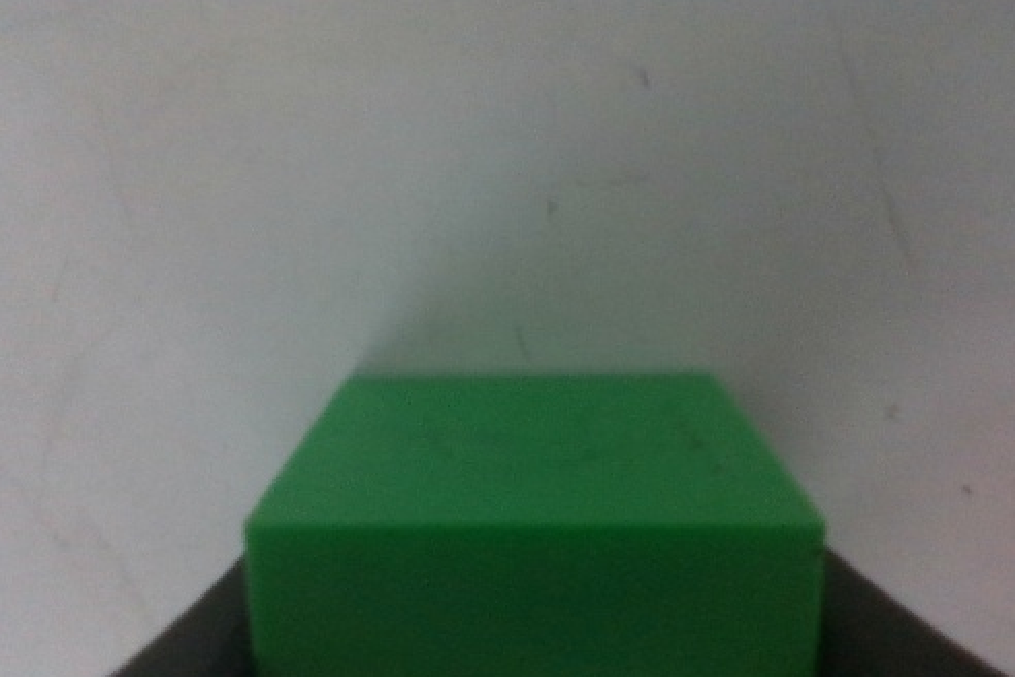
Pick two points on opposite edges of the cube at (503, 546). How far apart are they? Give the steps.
Physical size ≈ 5.4 cm
Opposite edges: (246, 546), (824, 546)
Apparent size = 824 - 246 = 578 px
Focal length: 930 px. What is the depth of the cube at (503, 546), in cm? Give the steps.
Distance = focal length × physical size / apparent size = 930 × 5.4 / 578 = 8.7 cm
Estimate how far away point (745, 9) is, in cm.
11.5
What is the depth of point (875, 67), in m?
0.116
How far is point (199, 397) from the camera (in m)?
0.130
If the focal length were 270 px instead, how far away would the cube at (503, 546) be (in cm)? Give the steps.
Distance = focal length × physical size / apparent size = 270 × 5.4 / 578 = 2.5 cm
